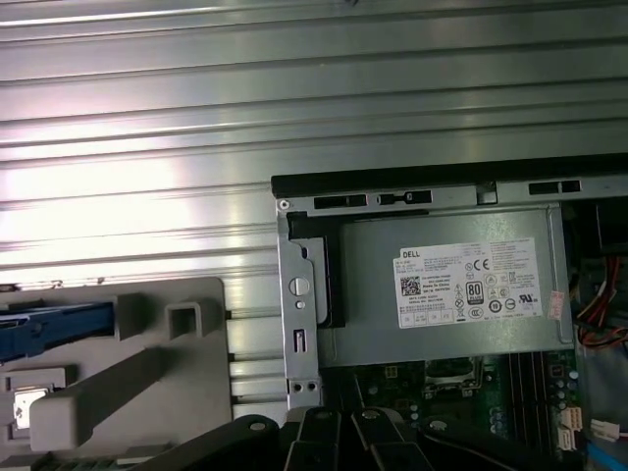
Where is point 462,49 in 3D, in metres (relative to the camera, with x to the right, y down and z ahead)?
(0.145, -0.187, 0.377)

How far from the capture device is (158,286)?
0.362m

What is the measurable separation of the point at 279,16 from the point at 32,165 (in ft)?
0.922

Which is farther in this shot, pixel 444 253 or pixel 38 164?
pixel 38 164

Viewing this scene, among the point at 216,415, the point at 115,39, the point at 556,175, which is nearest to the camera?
the point at 556,175

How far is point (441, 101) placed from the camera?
1.228ft

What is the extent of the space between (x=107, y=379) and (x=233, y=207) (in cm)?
17.7

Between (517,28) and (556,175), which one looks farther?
(517,28)

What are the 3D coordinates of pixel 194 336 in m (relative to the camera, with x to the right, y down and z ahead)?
(-0.111, 0.089, 0.359)

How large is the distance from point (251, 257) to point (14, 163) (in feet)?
0.821

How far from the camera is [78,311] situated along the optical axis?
283mm

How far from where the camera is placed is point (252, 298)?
1.197 feet

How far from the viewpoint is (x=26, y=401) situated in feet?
1.121

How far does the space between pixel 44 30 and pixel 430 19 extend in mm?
381

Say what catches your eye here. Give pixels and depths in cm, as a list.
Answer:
- power supply (373, 324): 20.6 cm
- gray fixture (185, 334): 35.9 cm
- white label (470, 285): 20.7 cm
- computer case (392, 183): 19.9 cm

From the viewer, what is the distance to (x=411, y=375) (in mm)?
340

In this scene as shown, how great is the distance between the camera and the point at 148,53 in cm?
37.8

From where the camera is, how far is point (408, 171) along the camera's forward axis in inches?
7.86
